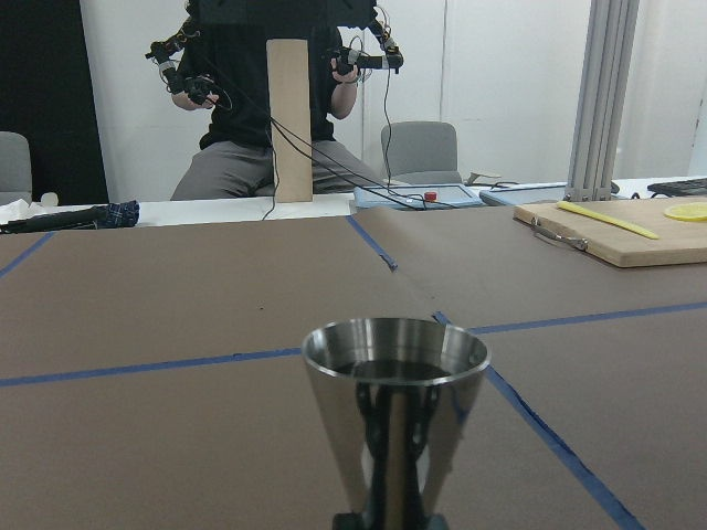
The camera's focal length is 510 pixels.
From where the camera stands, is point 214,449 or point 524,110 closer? Point 214,449
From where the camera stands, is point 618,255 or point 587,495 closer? Point 587,495
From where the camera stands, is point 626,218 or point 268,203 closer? Point 626,218
